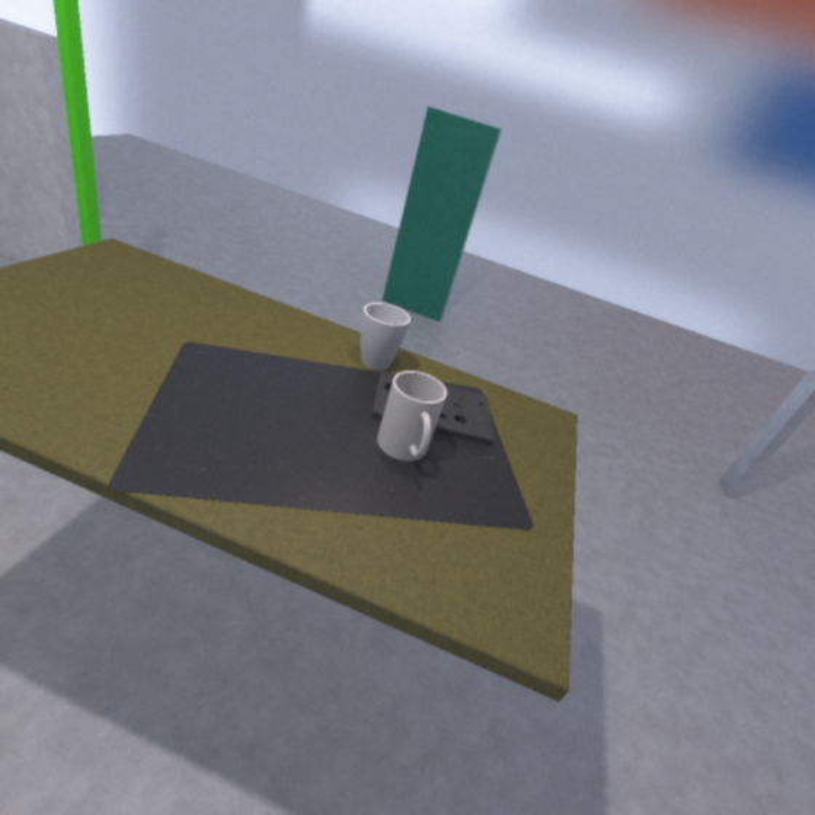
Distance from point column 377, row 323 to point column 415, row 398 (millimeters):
177
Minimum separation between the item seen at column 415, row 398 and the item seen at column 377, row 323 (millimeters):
155
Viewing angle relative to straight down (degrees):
56
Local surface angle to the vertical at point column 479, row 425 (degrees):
90
